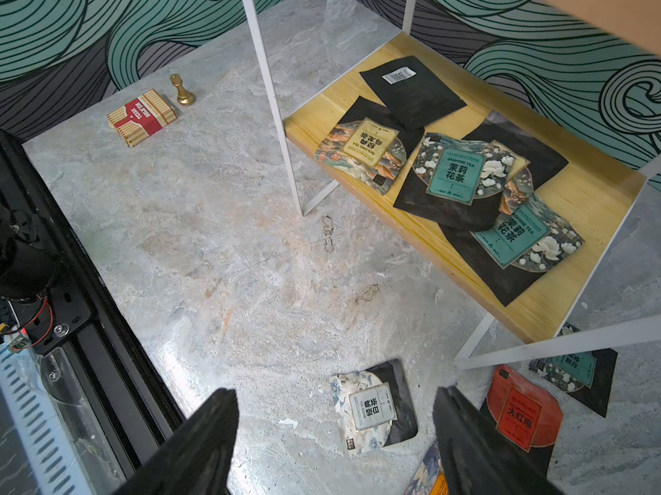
When the surface at (482,99) and the surface at (653,289) are compared by camera distance, the farther is the surface at (653,289).
Measured from the camera, the farther of the surface at (578,85) and the surface at (234,343) is the surface at (578,85).
Measured from the camera, the surface at (434,98) is 28.6cm away.
